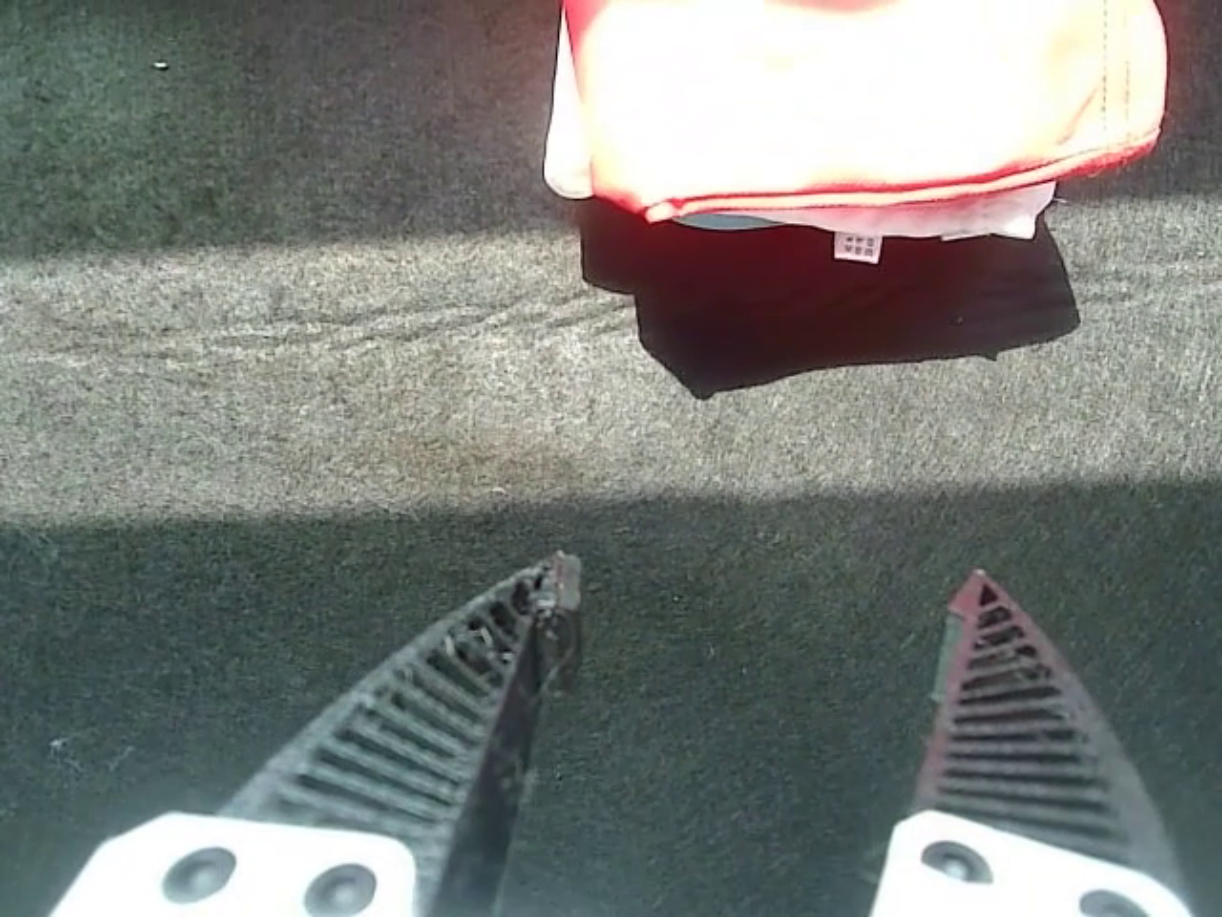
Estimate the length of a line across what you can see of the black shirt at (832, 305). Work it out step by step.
Physical size ≈ 15.8 cm
Edges: (635, 299), (1078, 314)
Size in pixels = √((1078 - 635)² + (314 - 299)²) = 443 px
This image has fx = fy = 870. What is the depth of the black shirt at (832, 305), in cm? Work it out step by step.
Depth = focal length × physical size / size in pixels = 870 × 15.8 / 443 = 31.0 cm
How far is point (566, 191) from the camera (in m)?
0.27
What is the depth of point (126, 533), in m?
0.29
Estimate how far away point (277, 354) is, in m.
0.30
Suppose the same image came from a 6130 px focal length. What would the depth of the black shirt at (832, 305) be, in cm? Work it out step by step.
Depth = focal length × physical size / size in pixels = 6130 × 15.8 / 443 = 218.6 cm
